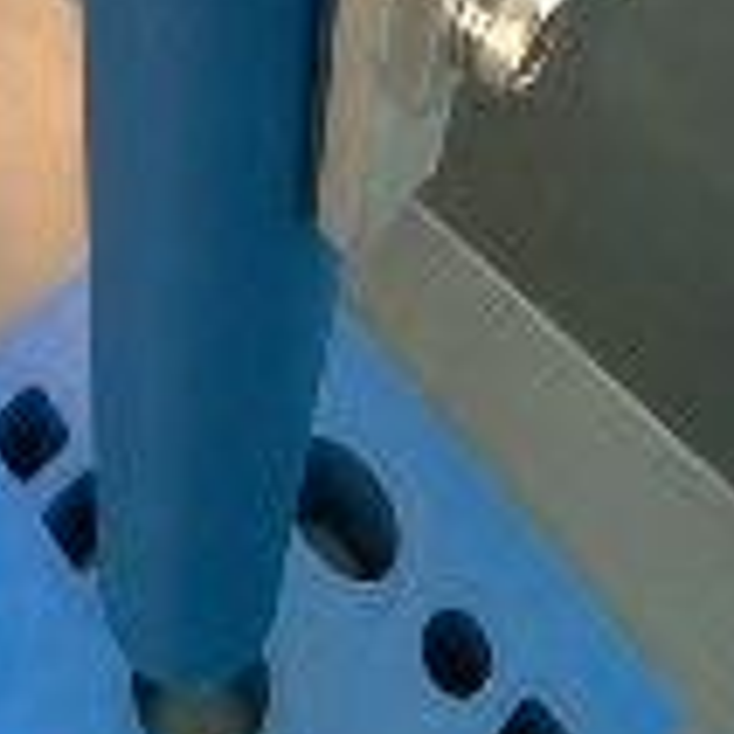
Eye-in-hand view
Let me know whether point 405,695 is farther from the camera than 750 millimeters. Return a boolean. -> False
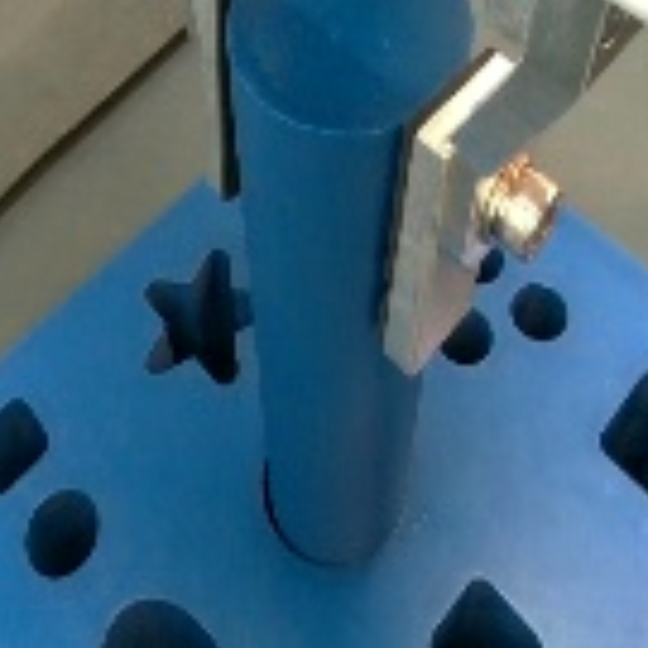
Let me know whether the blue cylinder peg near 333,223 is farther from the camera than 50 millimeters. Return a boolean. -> True
